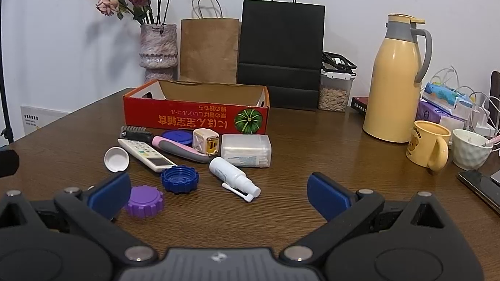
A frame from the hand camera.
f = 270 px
When the blue cap seen at column 179, row 179 and the red cardboard box are compared by camera distance, the farther is the red cardboard box.
Measured across, the blue cap seen at column 179, row 179 comes to 53 millimeters.
A string stretched from the yellow mug seen at column 426, row 150 to the red cardboard box seen at column 224, row 109 would measure 444 millimeters.
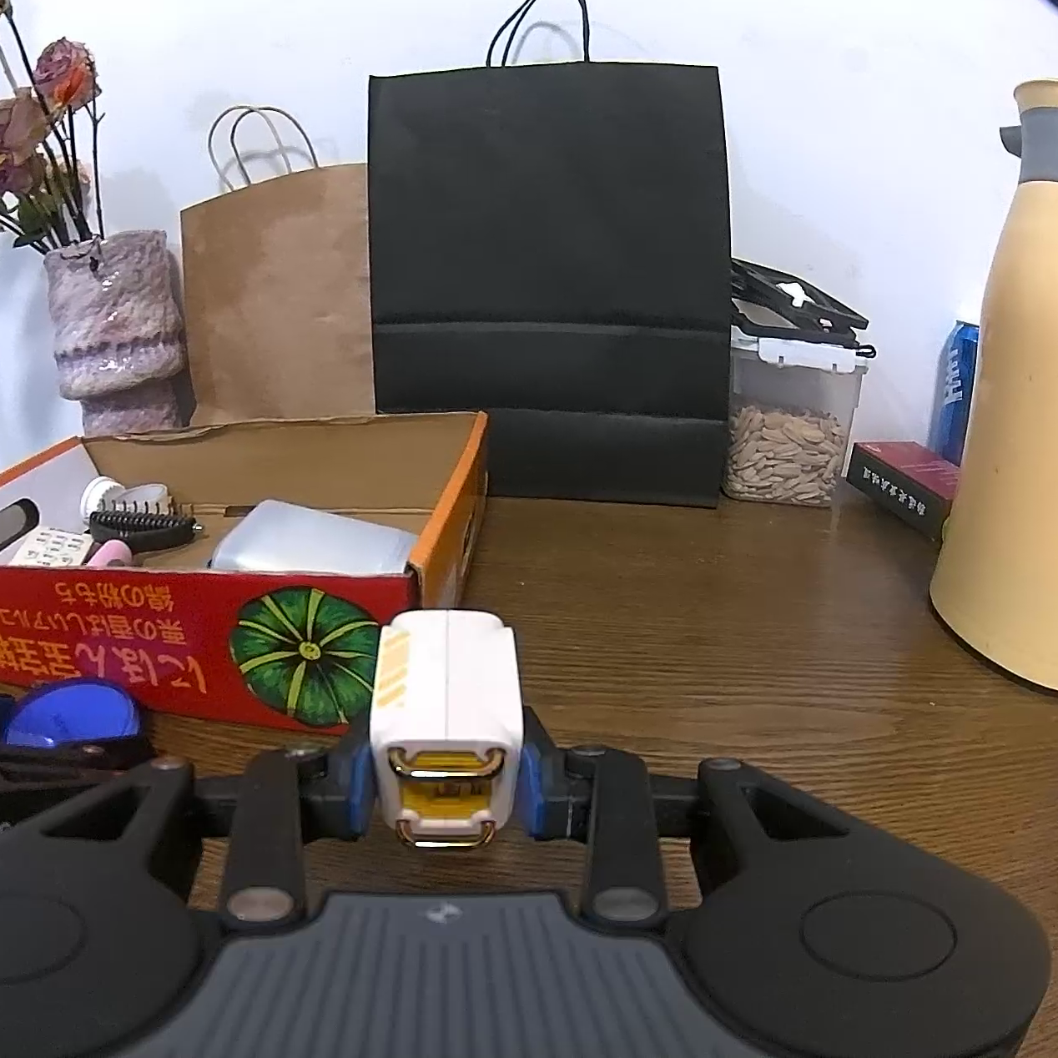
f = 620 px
When the white charger seen at column 445, row 712 and the brown paper bag are compared by camera distance, the farther is the brown paper bag.
Measured across, the white charger seen at column 445, row 712 comes to 29 millimeters.
A string stretched from the blue can seen at column 946, row 415 to the brown paper bag seen at column 279, row 249 would measure 609 millimeters.
